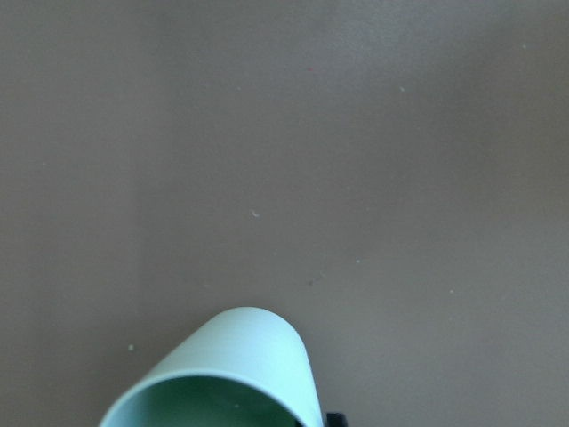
Input: Does point column 15, row 189 lie beyond 420 millimeters of the camera?
Output: No.
Input: Give me the range from the camera to point column 119, row 323. Report lengths in millimeters. Just the number.
Output: 211
Input: Depth reading at point column 258, row 119 (millimeters)? Just the number.
Output: 202
